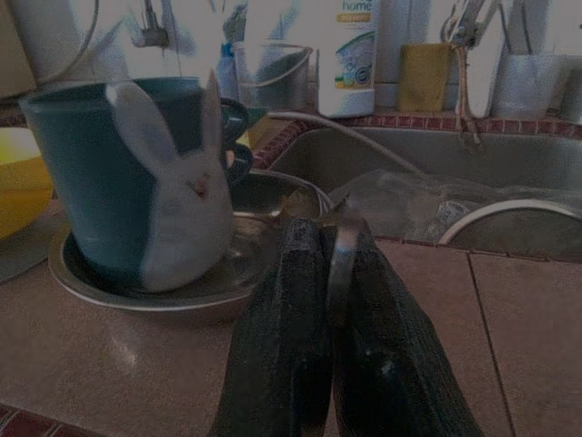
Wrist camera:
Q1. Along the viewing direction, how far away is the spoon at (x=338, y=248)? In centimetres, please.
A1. 7.1

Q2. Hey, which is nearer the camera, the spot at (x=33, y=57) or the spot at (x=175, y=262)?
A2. spot at (x=175, y=262)

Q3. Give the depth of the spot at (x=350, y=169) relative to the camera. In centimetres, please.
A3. 52.3

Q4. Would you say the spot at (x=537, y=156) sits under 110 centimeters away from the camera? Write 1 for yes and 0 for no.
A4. 1

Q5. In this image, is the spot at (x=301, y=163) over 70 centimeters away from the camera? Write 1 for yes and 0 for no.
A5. 0

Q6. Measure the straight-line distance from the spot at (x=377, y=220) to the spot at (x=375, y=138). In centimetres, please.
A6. 12.8

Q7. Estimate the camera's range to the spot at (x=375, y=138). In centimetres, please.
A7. 51.7

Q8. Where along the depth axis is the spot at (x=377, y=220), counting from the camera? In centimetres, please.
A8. 45.9

